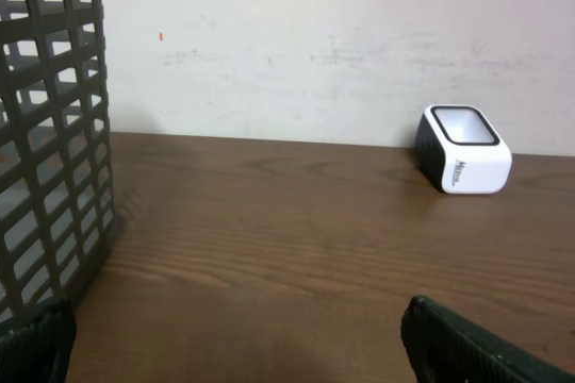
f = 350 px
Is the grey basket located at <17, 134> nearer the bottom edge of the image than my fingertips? no
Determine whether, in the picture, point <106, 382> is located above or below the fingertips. below
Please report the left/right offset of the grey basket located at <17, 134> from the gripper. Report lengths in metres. 0.12 to the left
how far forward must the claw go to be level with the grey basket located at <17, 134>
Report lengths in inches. 4
